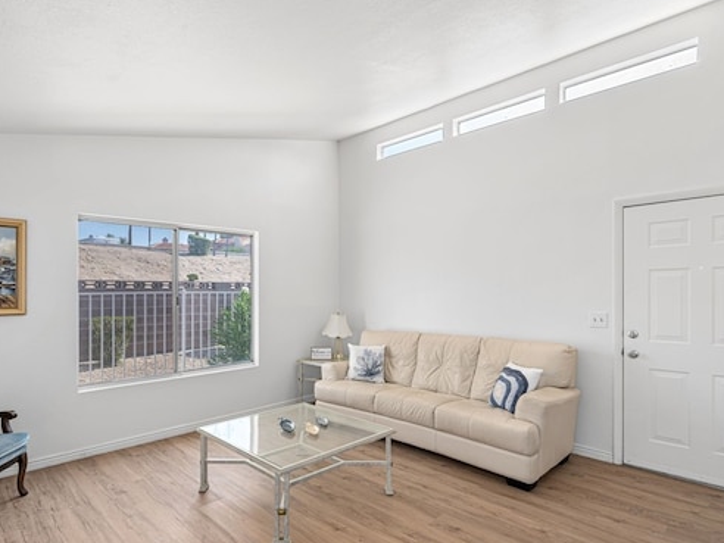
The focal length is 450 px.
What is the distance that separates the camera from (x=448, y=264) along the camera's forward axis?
447 cm

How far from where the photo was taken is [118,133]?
3.56 metres

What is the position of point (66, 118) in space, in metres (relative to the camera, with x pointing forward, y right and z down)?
(2.98, -2.04, -1.05)

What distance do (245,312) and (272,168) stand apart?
1.56 m

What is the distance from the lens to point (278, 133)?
4.48 m

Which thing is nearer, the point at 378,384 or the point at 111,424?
the point at 111,424

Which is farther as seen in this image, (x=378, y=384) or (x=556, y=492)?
(x=378, y=384)

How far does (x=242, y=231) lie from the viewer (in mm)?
4493

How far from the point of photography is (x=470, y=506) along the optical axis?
109 inches

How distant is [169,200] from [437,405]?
2892mm

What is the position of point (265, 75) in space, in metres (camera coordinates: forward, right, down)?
(2.91, -0.63, -1.25)

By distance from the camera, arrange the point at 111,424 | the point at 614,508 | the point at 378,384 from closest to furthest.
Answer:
1. the point at 614,508
2. the point at 111,424
3. the point at 378,384

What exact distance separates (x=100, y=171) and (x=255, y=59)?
1784 millimetres

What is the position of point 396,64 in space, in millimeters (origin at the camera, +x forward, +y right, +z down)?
(3275, 225, -1442)

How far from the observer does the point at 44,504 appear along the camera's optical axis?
8.37 feet

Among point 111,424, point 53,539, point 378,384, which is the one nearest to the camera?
point 53,539

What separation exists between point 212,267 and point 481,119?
2907mm

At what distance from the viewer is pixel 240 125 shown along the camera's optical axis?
3.95 m

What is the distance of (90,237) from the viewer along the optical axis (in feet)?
11.7

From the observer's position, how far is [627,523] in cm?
261

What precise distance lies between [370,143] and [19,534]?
179 inches

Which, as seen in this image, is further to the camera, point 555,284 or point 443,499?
point 555,284

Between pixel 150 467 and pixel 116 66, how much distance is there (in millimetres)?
2700
